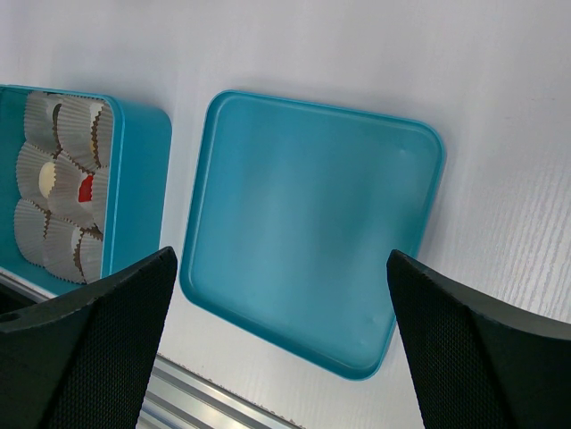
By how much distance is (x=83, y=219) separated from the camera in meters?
0.344

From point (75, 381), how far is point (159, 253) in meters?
0.062

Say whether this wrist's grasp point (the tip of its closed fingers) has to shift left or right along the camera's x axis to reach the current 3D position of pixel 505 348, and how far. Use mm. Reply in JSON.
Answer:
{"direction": "right", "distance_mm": 47}

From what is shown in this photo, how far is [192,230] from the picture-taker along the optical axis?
312mm

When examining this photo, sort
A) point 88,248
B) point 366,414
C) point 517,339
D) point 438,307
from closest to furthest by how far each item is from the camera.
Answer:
point 517,339, point 438,307, point 366,414, point 88,248

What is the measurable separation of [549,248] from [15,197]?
0.484 meters

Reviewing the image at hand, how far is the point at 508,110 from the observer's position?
20.6 centimetres

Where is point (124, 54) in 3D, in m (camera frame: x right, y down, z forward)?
(-0.158, -0.155, 0.337)

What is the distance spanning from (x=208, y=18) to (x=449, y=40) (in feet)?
0.633

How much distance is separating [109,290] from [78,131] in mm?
298

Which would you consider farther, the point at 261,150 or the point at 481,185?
the point at 261,150

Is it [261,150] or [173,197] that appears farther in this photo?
[173,197]

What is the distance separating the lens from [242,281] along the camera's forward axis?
296 mm

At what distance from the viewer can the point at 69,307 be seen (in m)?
0.084

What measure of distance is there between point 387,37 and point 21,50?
1.389 ft

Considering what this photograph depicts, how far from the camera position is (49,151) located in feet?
1.145

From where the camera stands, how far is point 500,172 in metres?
0.210

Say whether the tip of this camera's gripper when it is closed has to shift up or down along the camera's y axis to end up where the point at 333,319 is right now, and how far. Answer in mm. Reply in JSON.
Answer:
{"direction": "down", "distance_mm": 61}

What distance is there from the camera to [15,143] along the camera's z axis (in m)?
0.367

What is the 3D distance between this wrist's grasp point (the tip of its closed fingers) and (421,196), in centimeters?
12.6

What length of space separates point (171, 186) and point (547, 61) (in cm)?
29.0

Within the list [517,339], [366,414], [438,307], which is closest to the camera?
[517,339]

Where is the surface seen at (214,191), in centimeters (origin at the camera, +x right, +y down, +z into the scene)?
(-6.2, -1.9, 30.1)

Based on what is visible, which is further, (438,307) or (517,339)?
(438,307)

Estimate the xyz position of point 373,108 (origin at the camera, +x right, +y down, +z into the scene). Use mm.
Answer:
(60, -73, 240)

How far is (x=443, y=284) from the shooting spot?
0.103 meters

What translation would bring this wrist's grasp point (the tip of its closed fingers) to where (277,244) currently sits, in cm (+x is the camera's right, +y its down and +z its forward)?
(-0.5, 0.6, 13.0)
